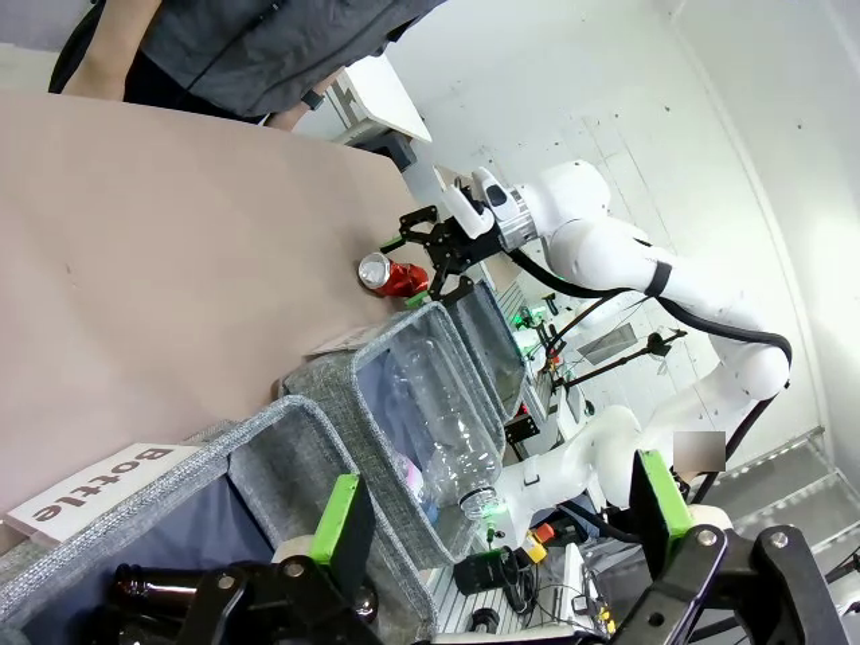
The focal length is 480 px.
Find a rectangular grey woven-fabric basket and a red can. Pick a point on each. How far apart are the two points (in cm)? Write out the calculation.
Rectangular grey woven-fabric basket: pixel (282, 457), depth ~ 34.5 cm
Red can: pixel (390, 278), depth ~ 67.3 cm
Gap across the image ~ 18.6 cm
Depth gap = 67.3 - 34.5 = 32.8 cm
Total distance = sqrt(gap across the image**2 + depth gap**2) = sqrt(18.6**2 + 32.8**2) = 37.7 cm
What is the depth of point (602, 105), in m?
3.263
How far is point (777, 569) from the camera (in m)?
0.070
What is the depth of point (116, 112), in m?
0.339
